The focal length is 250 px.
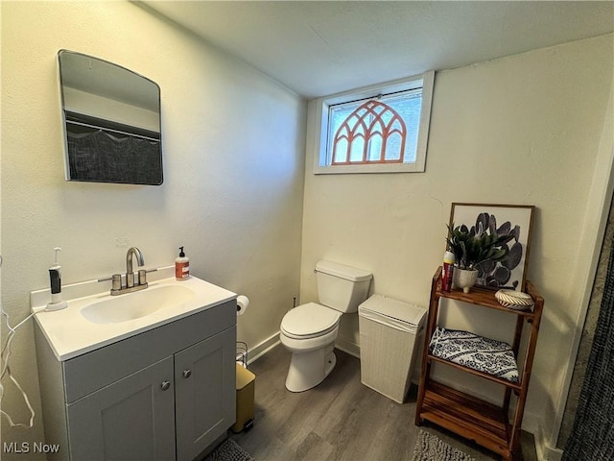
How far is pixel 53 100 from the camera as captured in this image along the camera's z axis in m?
1.03

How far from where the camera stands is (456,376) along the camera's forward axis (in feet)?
5.69

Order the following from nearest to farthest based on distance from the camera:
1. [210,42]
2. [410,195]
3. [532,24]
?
[532,24] → [210,42] → [410,195]

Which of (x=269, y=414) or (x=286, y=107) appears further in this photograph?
(x=286, y=107)

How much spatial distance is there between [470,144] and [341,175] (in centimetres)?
90

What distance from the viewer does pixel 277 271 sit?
7.23ft

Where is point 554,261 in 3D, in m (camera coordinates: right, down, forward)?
(1.38, 0.17, 1.41)

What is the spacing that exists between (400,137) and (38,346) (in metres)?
2.30

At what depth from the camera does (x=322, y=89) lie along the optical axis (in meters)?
2.01

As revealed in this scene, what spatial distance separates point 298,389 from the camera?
1.76 m

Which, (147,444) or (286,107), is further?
(286,107)

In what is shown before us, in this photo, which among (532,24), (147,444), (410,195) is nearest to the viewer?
(147,444)

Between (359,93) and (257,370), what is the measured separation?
2.27 m

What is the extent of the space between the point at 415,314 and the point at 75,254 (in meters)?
1.92

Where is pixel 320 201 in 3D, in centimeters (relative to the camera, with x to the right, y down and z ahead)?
(12, -26, 224)

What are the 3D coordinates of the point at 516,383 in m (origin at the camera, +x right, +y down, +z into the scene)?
(1.02, 0.75, 1.24)

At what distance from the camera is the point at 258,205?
76.1 inches

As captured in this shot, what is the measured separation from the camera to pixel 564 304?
55.0 inches

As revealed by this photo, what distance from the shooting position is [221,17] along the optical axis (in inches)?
50.0

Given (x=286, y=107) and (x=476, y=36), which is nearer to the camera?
(x=476, y=36)

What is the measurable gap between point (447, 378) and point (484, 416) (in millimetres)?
282

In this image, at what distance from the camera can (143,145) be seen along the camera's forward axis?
4.16 feet

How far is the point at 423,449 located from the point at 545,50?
2.24 metres
